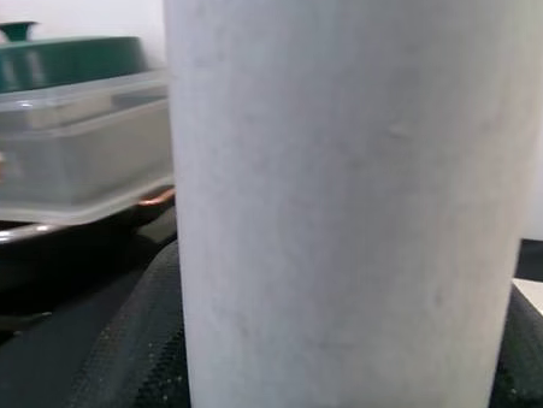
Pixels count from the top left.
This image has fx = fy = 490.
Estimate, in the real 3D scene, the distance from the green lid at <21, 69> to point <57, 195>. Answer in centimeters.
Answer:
14.0 cm
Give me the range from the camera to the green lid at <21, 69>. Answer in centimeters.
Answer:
50.9 cm
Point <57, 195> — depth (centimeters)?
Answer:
53.1 cm
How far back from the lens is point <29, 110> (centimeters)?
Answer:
49.0 cm
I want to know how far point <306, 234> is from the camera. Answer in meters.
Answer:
0.055 m
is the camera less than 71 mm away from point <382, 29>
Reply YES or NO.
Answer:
YES
